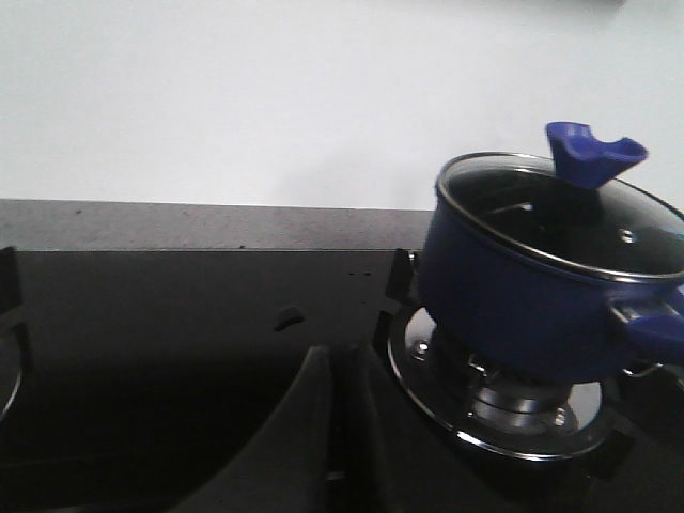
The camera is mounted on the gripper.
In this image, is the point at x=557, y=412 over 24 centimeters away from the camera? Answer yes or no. yes
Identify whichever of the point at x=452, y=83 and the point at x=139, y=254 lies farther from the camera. the point at x=452, y=83
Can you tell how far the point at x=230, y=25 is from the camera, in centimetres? about 49 centimeters
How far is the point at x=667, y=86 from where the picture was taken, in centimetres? about 64 centimeters
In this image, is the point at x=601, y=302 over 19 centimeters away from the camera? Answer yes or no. yes
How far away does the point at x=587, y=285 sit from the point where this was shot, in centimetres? about 29 centimeters
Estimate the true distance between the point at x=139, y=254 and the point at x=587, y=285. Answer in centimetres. about 37 centimeters
